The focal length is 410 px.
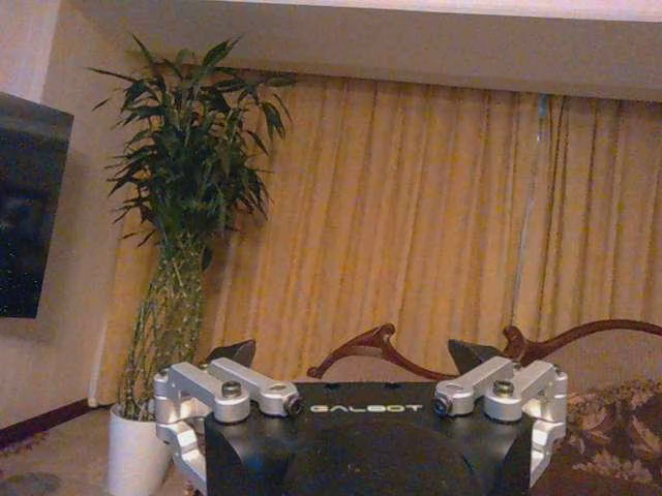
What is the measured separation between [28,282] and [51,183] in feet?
1.482

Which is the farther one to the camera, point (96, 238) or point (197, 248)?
point (96, 238)

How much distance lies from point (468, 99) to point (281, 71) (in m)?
1.164

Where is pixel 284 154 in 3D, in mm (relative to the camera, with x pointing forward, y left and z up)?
(2603, 302, 629)

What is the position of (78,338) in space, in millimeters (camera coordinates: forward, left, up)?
(2441, 1536, -520)

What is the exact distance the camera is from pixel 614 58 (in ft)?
6.198

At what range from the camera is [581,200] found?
2.355m

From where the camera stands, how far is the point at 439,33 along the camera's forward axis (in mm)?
1897

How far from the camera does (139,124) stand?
2.609 meters

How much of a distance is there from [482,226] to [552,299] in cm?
56.9

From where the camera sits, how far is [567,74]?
210.3 cm

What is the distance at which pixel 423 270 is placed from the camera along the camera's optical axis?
242.9cm

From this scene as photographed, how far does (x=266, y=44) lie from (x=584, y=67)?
1658 mm

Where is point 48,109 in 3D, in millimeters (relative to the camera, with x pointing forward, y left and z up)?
(1792, 1261, 639)

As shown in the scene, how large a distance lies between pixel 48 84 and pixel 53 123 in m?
0.362

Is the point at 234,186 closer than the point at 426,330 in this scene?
Yes

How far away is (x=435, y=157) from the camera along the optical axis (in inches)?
97.29

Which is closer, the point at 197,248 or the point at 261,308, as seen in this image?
the point at 197,248

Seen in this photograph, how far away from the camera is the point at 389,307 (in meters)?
2.437

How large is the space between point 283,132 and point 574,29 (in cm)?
139.2

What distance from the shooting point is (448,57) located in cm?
210.3
